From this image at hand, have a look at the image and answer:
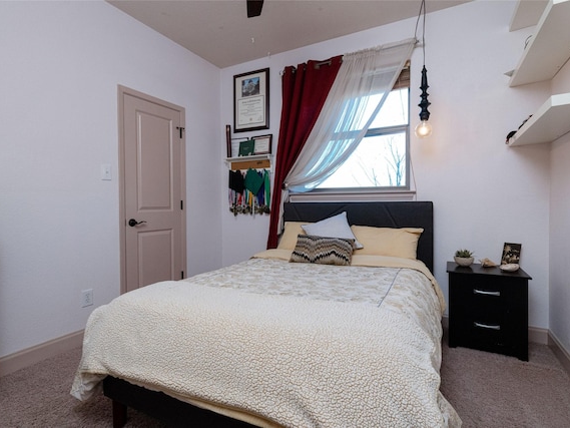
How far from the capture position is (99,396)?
67.4 inches

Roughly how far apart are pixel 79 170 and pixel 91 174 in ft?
0.30

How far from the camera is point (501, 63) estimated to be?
7.83 ft

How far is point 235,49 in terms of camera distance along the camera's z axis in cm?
329

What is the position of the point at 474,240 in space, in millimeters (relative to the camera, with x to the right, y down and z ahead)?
(1607, 221, 2486)

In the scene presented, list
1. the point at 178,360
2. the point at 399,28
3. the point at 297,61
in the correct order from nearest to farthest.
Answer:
the point at 178,360
the point at 399,28
the point at 297,61

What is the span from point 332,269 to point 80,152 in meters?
2.13

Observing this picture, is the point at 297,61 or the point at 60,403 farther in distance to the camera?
the point at 297,61

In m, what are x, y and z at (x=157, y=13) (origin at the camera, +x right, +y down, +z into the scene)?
(-1.12, -1.77, 2.69)

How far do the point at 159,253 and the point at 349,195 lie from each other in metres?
1.97

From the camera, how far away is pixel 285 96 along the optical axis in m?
3.20

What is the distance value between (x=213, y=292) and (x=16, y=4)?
2.36 m

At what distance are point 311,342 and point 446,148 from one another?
2.31 metres

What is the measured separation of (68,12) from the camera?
7.62 feet

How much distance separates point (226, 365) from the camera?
41.1 inches

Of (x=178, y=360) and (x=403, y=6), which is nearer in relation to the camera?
(x=178, y=360)

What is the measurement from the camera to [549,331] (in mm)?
2241

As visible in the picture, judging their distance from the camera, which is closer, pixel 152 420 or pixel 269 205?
pixel 152 420

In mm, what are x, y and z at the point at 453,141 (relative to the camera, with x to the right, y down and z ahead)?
(1463, -625, 2552)

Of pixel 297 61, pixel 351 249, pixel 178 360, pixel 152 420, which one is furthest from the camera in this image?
pixel 297 61

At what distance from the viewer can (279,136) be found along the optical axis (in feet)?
10.5

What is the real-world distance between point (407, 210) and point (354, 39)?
1.78 metres

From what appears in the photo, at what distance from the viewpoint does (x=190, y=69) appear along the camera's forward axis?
11.0ft
